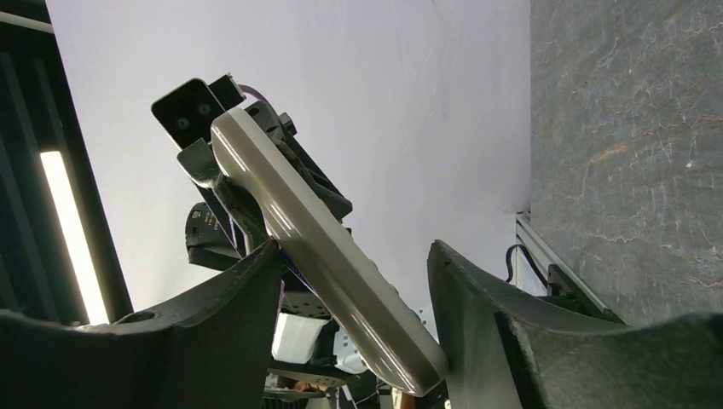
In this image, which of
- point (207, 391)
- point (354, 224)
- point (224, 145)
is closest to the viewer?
point (207, 391)

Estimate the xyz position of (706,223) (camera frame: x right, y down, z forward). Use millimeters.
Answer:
(228, 12, 240)

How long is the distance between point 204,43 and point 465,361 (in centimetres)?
80.1

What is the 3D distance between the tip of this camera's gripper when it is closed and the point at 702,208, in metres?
0.247

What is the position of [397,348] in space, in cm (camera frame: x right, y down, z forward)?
(1.2, 4.4, 11.3)

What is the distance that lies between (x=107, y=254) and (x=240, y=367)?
2451mm

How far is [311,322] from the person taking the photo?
0.412 m

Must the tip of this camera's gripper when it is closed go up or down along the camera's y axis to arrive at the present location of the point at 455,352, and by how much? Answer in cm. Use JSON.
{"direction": "down", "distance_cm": 2.5}

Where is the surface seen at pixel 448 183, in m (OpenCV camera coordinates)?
(0.173, -0.043, 0.722)

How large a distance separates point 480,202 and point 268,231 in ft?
2.090

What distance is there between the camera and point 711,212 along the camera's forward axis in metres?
0.235

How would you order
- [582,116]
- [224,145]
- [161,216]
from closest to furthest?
[224,145] < [582,116] < [161,216]

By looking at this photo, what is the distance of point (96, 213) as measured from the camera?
2.036 m

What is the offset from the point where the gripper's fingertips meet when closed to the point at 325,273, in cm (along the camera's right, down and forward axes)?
(-1.0, 0.6, -2.5)

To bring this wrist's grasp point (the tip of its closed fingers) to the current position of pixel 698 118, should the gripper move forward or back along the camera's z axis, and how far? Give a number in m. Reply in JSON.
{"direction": "forward", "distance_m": 0.091}

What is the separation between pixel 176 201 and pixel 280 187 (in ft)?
2.582

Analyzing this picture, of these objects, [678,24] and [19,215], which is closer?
[678,24]

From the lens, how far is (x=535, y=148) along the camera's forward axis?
589 mm

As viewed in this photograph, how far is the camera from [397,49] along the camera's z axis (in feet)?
2.219

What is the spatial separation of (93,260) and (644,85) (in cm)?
244.3

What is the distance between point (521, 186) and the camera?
70.2cm

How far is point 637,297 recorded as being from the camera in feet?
1.063

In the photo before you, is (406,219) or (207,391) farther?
(406,219)

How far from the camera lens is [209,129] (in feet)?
0.873

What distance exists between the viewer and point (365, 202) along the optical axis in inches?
29.78

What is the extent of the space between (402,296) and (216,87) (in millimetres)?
630
